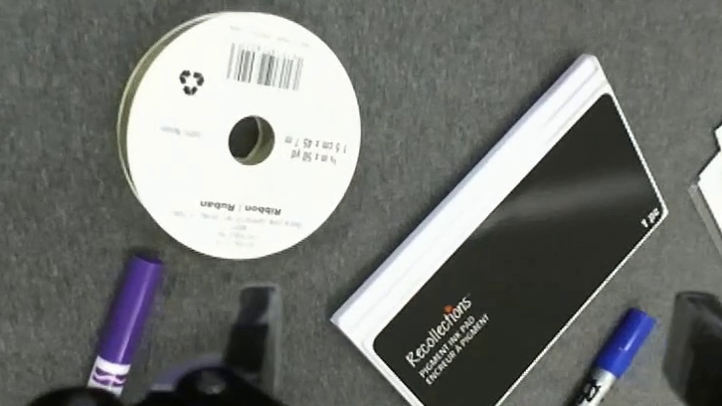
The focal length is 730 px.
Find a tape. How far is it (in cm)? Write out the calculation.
Position in the image: (245, 195)
Opposite edges: (239, 12), (239, 259)
Span in pixels = 259 − 12 = 247 px
Physical span ≈ 10.1 cm
Distance = focal length × physical span ÷ span in pixels = 730 × 10.1 ÷ 247 = 29.9 cm
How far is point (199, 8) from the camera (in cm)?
29.6
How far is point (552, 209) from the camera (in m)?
0.40
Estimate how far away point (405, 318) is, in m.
0.37
